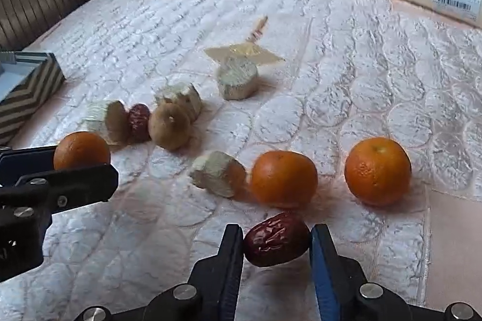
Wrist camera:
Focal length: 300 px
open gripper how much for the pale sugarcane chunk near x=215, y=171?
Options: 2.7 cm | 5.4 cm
2.7 cm
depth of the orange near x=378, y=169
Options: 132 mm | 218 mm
132 mm
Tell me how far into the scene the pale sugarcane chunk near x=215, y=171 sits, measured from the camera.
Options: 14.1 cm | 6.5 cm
14.1 cm
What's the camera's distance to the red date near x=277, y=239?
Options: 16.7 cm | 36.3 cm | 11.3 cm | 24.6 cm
11.3 cm
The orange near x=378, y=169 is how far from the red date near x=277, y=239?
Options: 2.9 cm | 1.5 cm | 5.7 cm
5.7 cm
